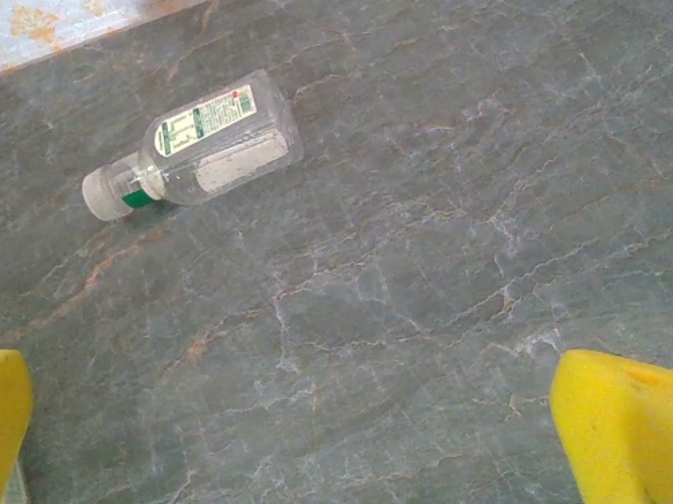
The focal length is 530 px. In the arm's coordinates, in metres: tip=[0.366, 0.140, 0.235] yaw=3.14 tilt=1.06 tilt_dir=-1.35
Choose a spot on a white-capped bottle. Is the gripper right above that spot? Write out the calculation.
White-capped bottle: pixel (206, 147)
Where the gripper would land: (449, 458)
Offset right in the image: about -0.122 m
Offset up in the image: about 0.185 m
Image right, in the arm's axes = (cos(yaw), sin(yaw)) = (cos(3.14), sin(3.14)) = (-1.000, 0.002)
Image up, in the arm's axes = (-sin(yaw), cos(yaw)) = (-0.002, -1.000)
Move = offset right * image right + offset up * image up = -0.122 * (-1.000, 0.002) + 0.185 * (-0.002, -1.000) = (0.122, -0.185) m
Goal = tip + move = (0.366, 0.140) + (0.122, -0.185) = (0.488, -0.045) m
Length of the move = sqrt(0.122^2 + (-0.185)^2) = 0.222 m
Lined up (within 0.02 m)? 0.222 >= 0.02, so no
